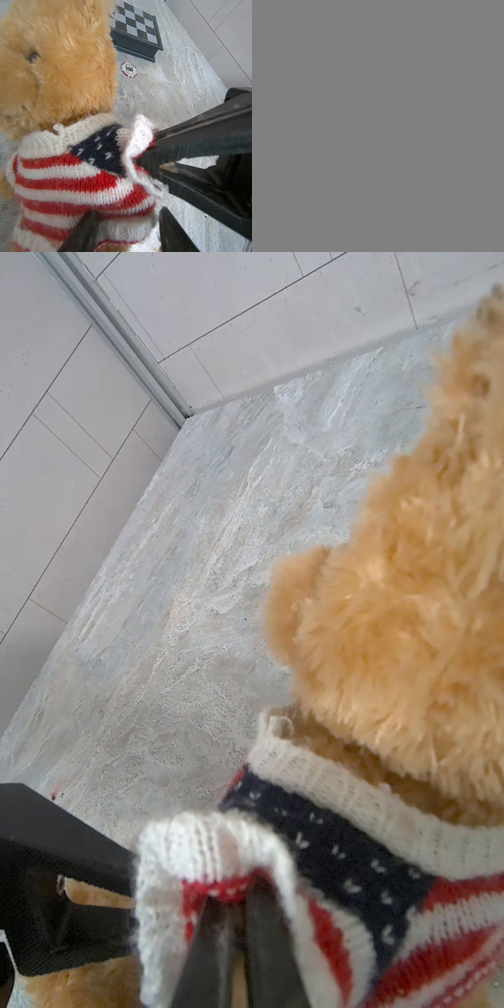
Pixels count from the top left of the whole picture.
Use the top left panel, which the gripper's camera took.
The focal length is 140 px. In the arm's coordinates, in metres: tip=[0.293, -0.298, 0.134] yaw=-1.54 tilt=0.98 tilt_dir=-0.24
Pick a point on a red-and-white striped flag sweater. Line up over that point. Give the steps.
Red-and-white striped flag sweater: at (68, 174)
Going straight down, the gripper lands at: (125, 215)
Gap right in the image ≈ -0.039 m
Gap up in the image ≈ 0.021 m
Image right, in the arm's axes = (cos(yaw), sin(yaw)) = (cos(-1.54), sin(-1.54)) = (0.031, -1.000)
Image up, in the arm's axes = (-sin(yaw), cos(yaw)) = (1.000, 0.031)
Move = gap right × image right + gap up × image up = -0.039 × (0.031, -1.000) + 0.021 × (1.000, 0.031) = (0.020, 0.040) m
New position = tip + move = (0.293, -0.298) + (0.020, 0.040) = (0.313, -0.258) m
Length of the move = √(0.020² + 0.040²) = 0.045 m
Lined up before moving (within 0.02 m)? 0.045 ≥ 0.02, so no
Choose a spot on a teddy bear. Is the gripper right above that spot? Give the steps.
Teddy bear: at (46, 65)
Going straight down, the gripper lands at: (125, 215)
Gap right in the image ≈ -0.064 m
Gap up in the image ≈ 0.079 m
Image right, in the arm's axes = (cos(yaw), sin(yaw)) = (cos(-1.54), sin(-1.54)) = (0.031, -1.000)
Image up, in the arm's axes = (-sin(yaw), cos(yaw)) = (1.000, 0.031)
Move = gap right × image right + gap up × image up = -0.064 × (0.031, -1.000) + 0.079 × (1.000, 0.031) = (0.077, 0.066) m
New position = tip + move = (0.293, -0.298) + (0.077, 0.066) = (0.370, -0.232) m
Length of the move = √(0.077² + 0.066²) = 0.101 m
Lined up (within 0.02 m)? 0.101 ≥ 0.02, so no
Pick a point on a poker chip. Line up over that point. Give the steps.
Poker chip: at (129, 69)
Going straight down, the gripper lands at: (125, 215)
Gap right in the image ≈ 0.056 m
Gap up in the image ≈ 0.279 m
Image right, in the arm's axes = (cos(yaw), sin(yaw)) = (cos(-1.54), sin(-1.54)) = (0.031, -1.000)
Image up, in the arm's axes = (-sin(yaw), cos(yaw)) = (1.000, 0.031)
Move = gap right × image right + gap up × image up = 0.056 × (0.031, -1.000) + 0.279 × (1.000, 0.031) = (0.281, -0.047) m
New position = tip + move = (0.293, -0.298) + (0.281, -0.047) = (0.574, -0.345) m
Length of the move = √(0.281² + (-0.047)²) = 0.285 m
Lined up before moving (within 0.02 m)? 0.285 ≥ 0.02, so no
